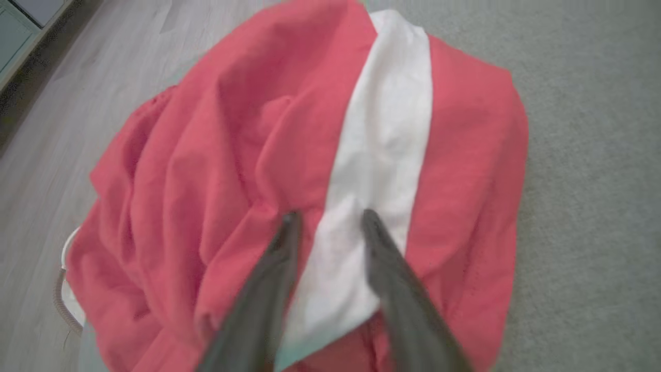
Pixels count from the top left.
Prompt: Guess how far pixel (56, 81) is from the lens. A rough figure will do. Reply in plain English.
Response: 129 cm from the camera.

Prompt: From where the camera stands, is pixel (606, 222) or pixel (86, 186) closer? Reply in plain English.
Response: The closer one is pixel (606, 222).

Prompt: Please identify which of pixel (605, 73) and pixel (564, 241) is nearest the camera. Reply in plain English.
Response: The closer one is pixel (564, 241).

Prompt: Say whether pixel (576, 86) is located less than 30 cm from the camera that shot this. Return a boolean.
Response: True

Prompt: What distance separates pixel (576, 86) from pixel (86, 186)? A rough figure will do. Reply in plain English.
Response: I'd say 119 cm.

Prompt: Let me know the depth of pixel (603, 95). A rough figure will do. Reply in plain English.
Response: Somewhere near 14 cm.

Prompt: How much is the distance from pixel (603, 95) to pixel (606, 222)? A rough figure will do. Reply in plain English.
Response: 8 cm

